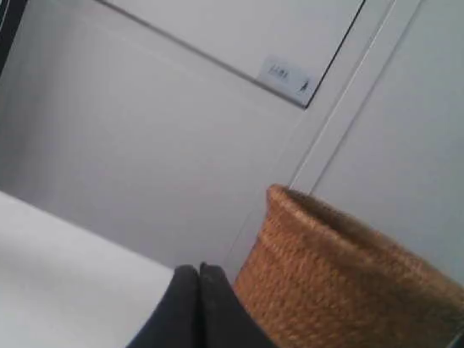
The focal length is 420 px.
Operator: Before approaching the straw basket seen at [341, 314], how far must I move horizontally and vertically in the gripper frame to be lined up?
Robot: Right: 127 mm, then down: 159 mm
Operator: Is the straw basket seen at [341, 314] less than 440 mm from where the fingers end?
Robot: Yes
